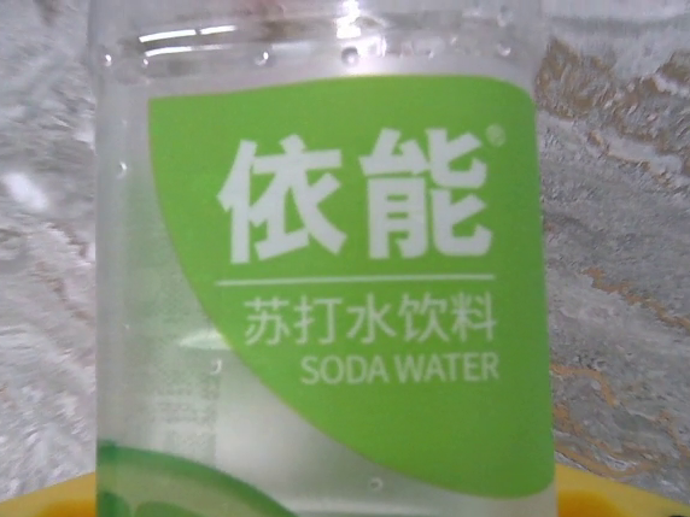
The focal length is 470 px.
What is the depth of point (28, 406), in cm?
19.2
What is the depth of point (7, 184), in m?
0.22
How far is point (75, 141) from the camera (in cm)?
21.6
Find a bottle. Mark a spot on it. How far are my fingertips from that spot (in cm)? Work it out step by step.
Where the fingertips would meet: at (324, 467), depth ≈ 9.3 cm
Bottle: at (323, 391), depth ≈ 5.2 cm
Ahead = object depth - fingertip depth = 5.2 - 9.3 = -4.1 cm
Right of the fingertips ≈ -0.1 cm
Down from the fingertips ≈ -2.4 cm
Straight-line distance = √(ahead² + right² + down²) = √((-4.1)² + (-0.1)² + (-2.4)²) = 4.8 cm
